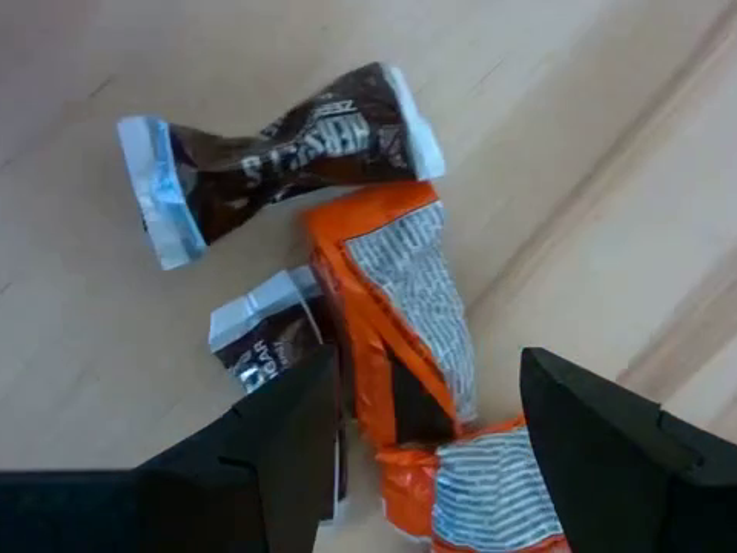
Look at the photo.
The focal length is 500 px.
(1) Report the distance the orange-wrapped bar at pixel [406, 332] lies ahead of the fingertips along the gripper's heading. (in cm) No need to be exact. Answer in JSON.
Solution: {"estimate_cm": 1}
